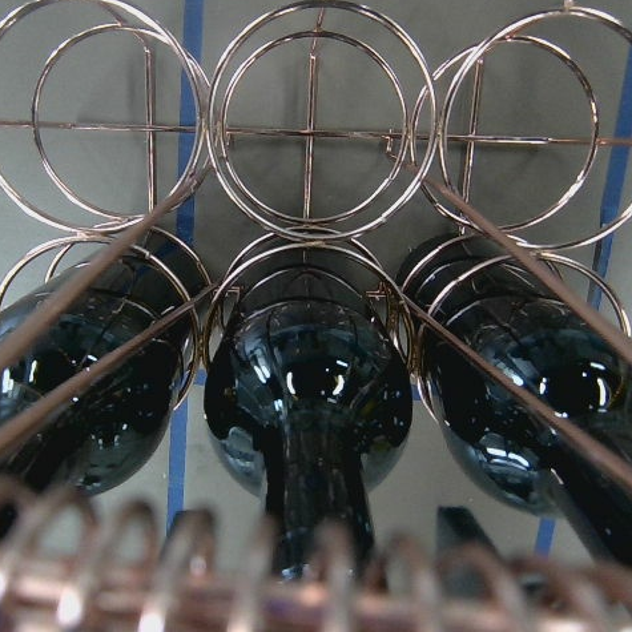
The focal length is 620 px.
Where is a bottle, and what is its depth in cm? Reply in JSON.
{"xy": [308, 402], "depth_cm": 18.3}
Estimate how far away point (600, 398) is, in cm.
18.2
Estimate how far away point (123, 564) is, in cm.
11.4
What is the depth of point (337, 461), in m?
0.158
